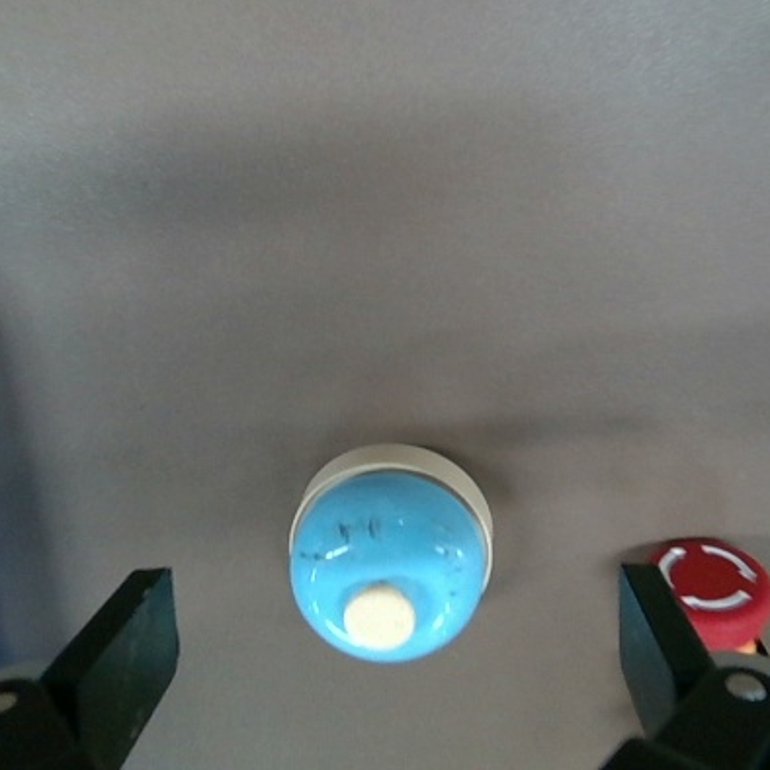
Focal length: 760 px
- TCP to the red-capped dark switch along tool axis (meters): 0.05
- the red-capped dark switch left or right of hand: right
- gripper-frame vertical shift to the red-capped dark switch (meters): down: 0.03
